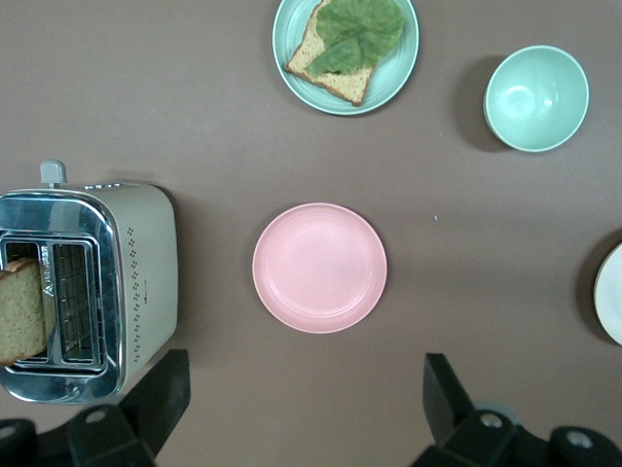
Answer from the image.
Query: Is the robot's tool lined up with the pink plate at (319, 255), allowing 5 cm of error? Return a boolean.
Result: True
Query: In the approach direction, what's the distance between the fingertips and the pink plate at (319, 255)? Use centimetres. Round it.
Result: 44 cm.
